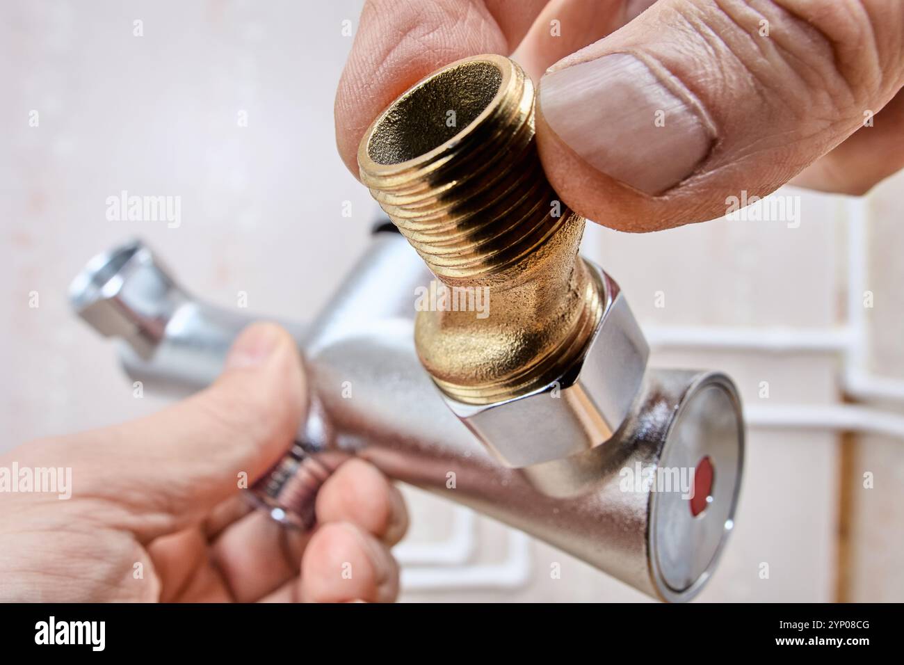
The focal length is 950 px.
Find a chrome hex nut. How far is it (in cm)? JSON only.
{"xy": [569, 396], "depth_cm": 13.6}
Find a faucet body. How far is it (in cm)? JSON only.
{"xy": [432, 435], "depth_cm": 17.5}
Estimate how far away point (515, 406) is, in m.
0.14
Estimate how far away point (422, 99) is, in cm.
12.5
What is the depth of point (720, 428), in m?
0.16
